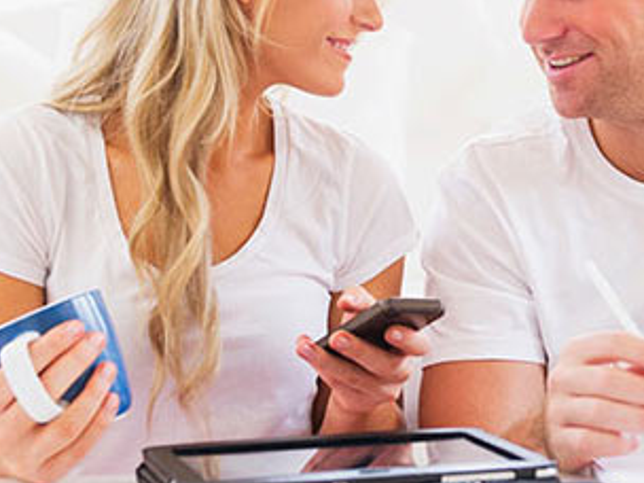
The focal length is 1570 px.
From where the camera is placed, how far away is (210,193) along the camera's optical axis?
1.46 meters

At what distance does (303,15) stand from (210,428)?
1.27 ft

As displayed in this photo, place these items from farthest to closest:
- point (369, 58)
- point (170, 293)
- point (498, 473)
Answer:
point (369, 58), point (170, 293), point (498, 473)

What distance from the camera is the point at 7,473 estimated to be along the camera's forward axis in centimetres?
111

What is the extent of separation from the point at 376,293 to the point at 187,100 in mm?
274

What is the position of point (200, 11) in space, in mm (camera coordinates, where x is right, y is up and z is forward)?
(-110, 209, 1431)

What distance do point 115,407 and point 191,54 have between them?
0.46 metres

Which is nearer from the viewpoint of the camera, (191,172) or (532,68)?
(191,172)

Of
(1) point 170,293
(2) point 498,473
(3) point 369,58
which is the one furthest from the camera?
(3) point 369,58

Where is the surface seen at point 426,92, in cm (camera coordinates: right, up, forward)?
(16, 22, 232)

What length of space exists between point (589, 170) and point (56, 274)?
1.65 ft

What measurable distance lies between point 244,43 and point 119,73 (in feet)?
0.39

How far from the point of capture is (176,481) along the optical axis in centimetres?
92

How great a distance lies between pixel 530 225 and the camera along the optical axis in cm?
146

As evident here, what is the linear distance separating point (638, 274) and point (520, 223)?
12 cm

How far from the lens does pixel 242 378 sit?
1427 mm

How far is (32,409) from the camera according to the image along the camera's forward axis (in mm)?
1028

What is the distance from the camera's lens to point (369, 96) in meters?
2.20

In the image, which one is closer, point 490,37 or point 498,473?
point 498,473

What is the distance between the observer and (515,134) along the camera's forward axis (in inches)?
59.8

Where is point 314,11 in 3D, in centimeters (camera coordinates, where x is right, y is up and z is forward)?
(-1, 21, 145)

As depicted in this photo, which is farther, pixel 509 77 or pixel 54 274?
pixel 509 77

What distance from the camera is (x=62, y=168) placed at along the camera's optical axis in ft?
4.56
